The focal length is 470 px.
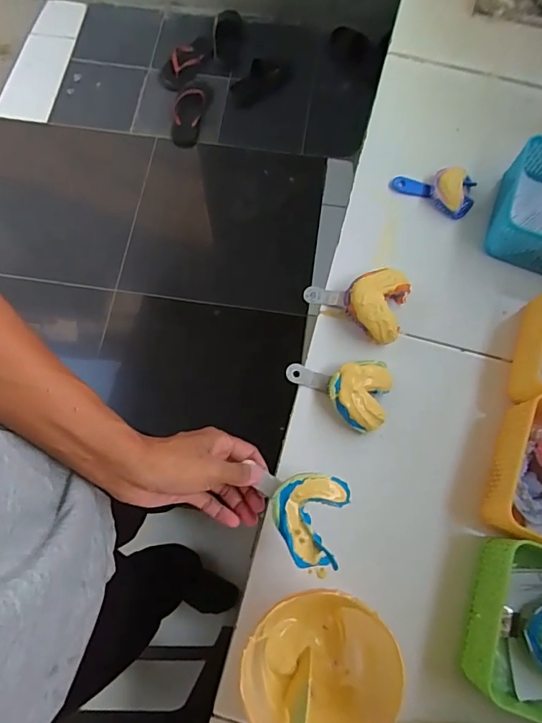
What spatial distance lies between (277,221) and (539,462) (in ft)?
3.999

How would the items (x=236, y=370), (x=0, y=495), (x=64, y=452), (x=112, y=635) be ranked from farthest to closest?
(x=236, y=370) > (x=112, y=635) > (x=64, y=452) > (x=0, y=495)

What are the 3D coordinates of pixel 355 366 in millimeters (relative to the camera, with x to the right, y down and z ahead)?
(87, 6, 482)

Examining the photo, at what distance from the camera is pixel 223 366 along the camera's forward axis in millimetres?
1594

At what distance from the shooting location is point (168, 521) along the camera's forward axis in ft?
3.766

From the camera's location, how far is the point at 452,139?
61.2 centimetres

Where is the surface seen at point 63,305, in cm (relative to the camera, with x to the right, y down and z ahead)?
(-64.8, -17.6, 146.8)

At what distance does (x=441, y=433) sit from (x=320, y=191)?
116.3 cm

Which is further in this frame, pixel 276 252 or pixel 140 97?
pixel 140 97

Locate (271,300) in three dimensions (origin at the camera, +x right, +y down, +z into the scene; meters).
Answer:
(0.001, -0.184, 1.426)

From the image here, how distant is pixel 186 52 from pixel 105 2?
18.34 inches

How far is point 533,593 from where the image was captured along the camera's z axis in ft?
1.424

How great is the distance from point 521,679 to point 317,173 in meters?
1.391

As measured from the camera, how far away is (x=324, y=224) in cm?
146.6

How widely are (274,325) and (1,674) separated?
1.253m

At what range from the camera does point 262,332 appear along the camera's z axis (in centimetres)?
148.7

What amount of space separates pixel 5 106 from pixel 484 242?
1741 millimetres

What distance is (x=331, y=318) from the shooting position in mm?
529

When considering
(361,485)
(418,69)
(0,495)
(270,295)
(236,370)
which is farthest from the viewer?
(236,370)

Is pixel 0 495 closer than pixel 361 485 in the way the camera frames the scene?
Yes

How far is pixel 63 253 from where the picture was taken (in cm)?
149.7

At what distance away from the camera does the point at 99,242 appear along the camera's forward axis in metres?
1.540

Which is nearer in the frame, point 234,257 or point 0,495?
point 0,495
